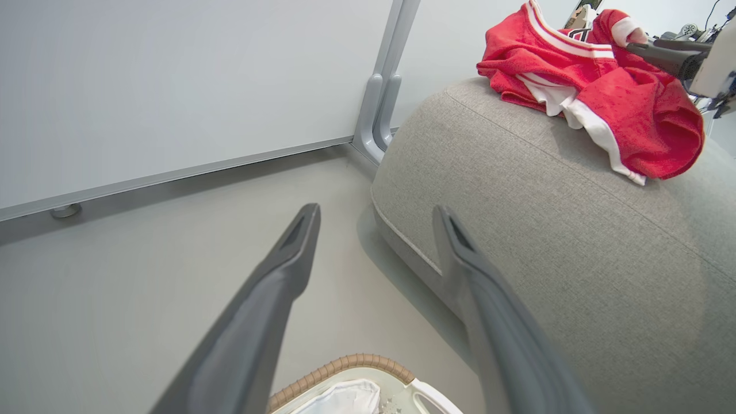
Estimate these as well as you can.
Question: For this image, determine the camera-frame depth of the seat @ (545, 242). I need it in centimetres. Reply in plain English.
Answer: The depth is 29.7 cm.

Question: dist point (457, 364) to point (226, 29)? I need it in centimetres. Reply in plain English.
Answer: Roughly 60.4 cm in a straight line.

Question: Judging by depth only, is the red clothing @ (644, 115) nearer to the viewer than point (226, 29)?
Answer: yes

